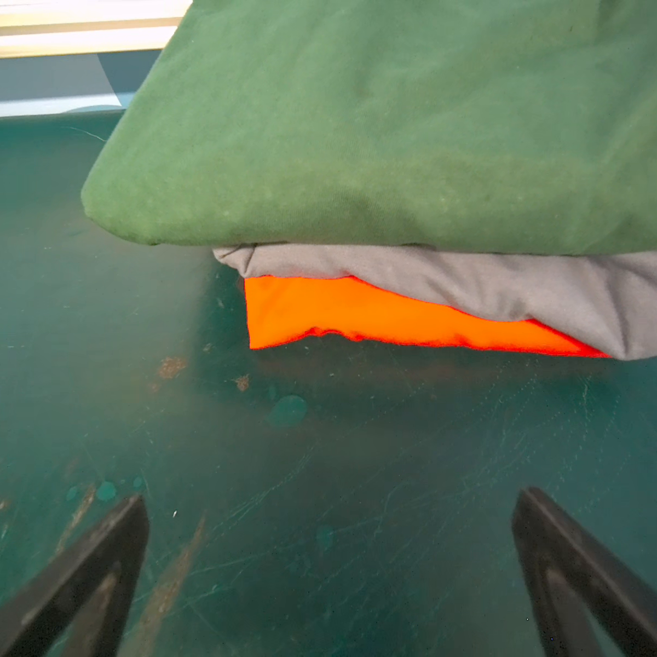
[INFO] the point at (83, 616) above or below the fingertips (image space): below
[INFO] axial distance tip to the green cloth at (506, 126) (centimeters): 9.7
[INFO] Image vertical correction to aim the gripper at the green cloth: up
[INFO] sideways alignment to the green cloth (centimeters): 7.7 right
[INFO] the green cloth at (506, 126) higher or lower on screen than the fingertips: higher
